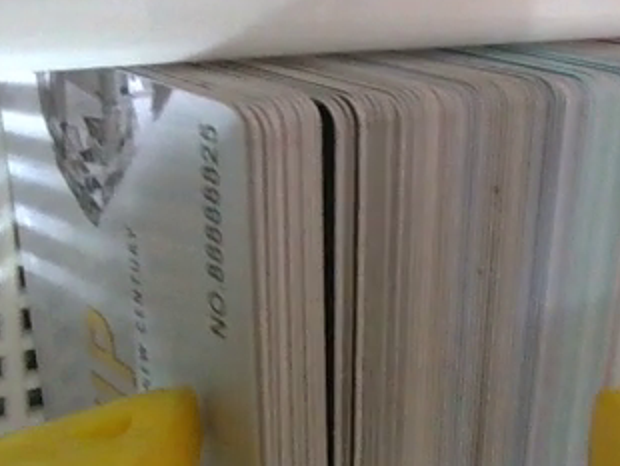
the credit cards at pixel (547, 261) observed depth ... 0.11 m
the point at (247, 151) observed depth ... 0.08 m
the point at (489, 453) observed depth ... 0.11 m
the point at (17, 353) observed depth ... 0.13 m
